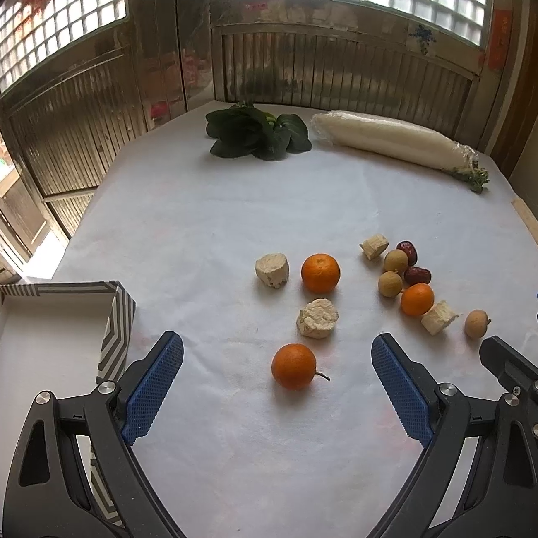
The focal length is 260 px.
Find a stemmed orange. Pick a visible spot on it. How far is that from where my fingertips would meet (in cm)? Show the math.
Where the fingertips would meet: pixel (277, 336), depth: about 13.1 cm
Stemmed orange: pixel (294, 366), depth: about 15.6 cm
Ahead = object depth - fingertip depth = 15.6 - 13.1 = 2.5 cm
Right of the fingertips: about 1.1 cm
Down from the fingertips: about 2.7 cm
Distance = sqrt(ahead^2 + right^2 + down^2) = sqrt(2.5^2 + 1.1^2 + 2.7^2) = 3.8 cm
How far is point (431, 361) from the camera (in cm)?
18.2
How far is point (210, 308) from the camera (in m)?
0.210
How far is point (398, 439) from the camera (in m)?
0.145
